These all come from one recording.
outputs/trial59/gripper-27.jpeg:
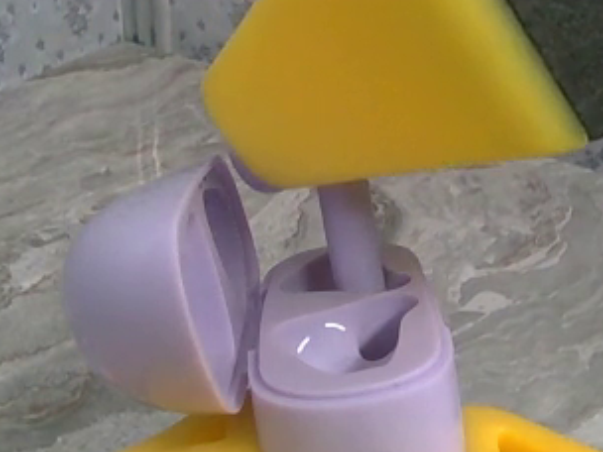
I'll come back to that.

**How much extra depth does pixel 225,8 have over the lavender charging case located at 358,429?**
~0.800 m.

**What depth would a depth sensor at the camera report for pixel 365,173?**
~0.083 m.

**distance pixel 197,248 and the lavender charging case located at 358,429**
~0.023 m.

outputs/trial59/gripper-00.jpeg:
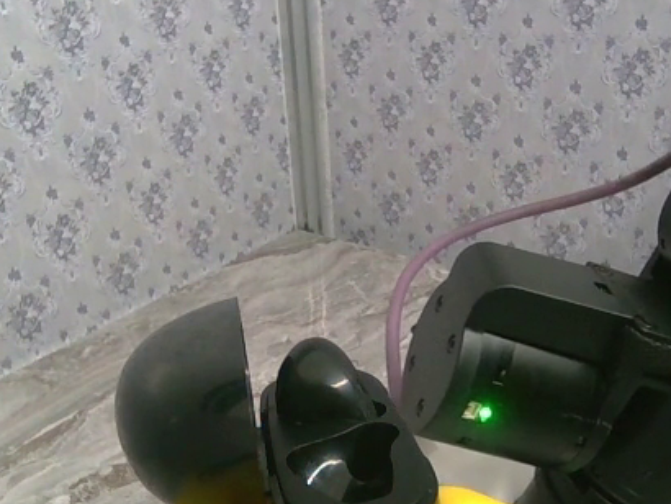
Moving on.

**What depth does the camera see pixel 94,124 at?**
~0.667 m.

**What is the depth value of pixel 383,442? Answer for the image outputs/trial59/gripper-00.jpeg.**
~0.085 m.

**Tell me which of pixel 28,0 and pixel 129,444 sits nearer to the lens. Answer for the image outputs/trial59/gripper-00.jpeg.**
Pixel 129,444.

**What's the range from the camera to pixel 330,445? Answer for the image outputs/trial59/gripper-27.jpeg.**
~0.069 m.

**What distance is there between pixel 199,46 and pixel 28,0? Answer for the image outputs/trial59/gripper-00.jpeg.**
~0.202 m.

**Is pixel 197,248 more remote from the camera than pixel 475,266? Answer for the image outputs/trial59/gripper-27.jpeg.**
No.

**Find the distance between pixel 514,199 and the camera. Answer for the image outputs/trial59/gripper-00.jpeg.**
~0.768 m.

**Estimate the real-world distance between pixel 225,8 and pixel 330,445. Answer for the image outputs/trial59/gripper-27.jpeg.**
~0.846 m.

